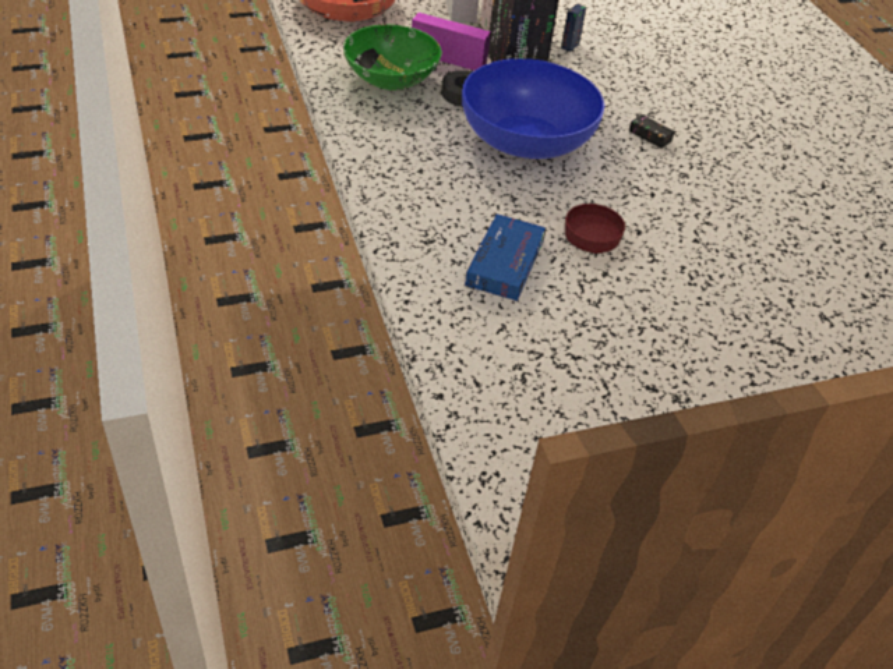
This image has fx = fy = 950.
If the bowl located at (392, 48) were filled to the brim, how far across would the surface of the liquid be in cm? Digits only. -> 13.0
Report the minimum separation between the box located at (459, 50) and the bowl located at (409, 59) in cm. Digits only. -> 1.6
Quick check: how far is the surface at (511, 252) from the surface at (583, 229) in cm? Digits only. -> 11.8
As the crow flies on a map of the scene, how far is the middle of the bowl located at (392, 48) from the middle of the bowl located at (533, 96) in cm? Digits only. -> 21.9
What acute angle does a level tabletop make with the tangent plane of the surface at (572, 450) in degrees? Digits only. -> 1
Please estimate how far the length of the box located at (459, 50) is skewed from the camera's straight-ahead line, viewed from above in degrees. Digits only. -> 73
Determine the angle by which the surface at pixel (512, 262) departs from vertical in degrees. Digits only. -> 90
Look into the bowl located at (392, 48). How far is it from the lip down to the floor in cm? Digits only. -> 4.5
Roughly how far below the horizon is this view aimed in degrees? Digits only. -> 46
